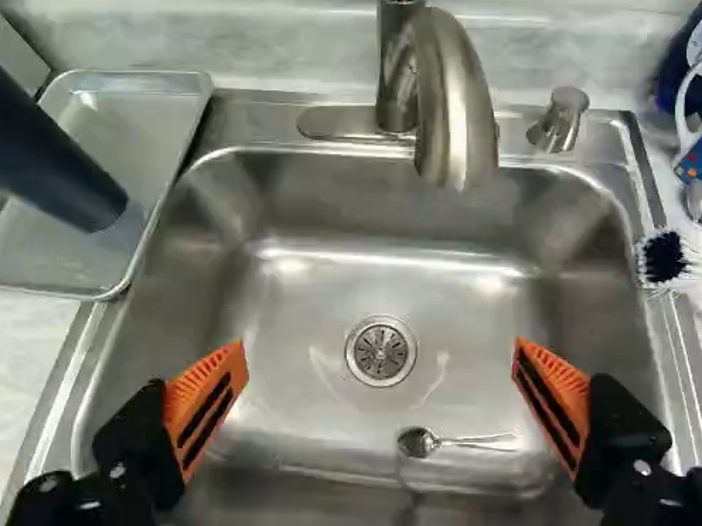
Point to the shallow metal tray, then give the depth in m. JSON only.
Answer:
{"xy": [143, 129], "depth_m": 0.480}

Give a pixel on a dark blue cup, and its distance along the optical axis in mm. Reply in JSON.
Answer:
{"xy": [20, 144], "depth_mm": 304}

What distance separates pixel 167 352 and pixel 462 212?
1.409 ft

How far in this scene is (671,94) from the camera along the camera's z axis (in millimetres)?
367

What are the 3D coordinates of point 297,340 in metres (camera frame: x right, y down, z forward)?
(-0.085, 0.126, 0.555)

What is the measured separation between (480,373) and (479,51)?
0.446m

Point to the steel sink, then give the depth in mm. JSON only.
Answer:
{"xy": [323, 300], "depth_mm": 576}

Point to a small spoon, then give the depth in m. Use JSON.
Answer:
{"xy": [416, 443], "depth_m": 0.472}

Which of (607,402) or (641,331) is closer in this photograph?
(607,402)

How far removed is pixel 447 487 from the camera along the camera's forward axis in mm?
433

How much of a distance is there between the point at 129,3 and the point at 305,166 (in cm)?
29.0

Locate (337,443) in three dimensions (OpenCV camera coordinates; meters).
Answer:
(-0.019, 0.261, 0.486)

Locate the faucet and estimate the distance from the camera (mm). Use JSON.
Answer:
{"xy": [455, 99], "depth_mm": 188}

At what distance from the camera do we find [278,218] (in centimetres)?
57.2

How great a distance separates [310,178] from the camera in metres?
0.483

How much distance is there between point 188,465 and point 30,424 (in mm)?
315

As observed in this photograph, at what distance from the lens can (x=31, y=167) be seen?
0.321 meters

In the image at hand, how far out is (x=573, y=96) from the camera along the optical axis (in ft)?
1.189

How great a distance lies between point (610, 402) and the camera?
0.112 meters

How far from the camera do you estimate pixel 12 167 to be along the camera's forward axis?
0.311 metres

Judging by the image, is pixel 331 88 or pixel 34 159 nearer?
pixel 34 159

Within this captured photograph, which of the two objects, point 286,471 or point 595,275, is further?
point 286,471
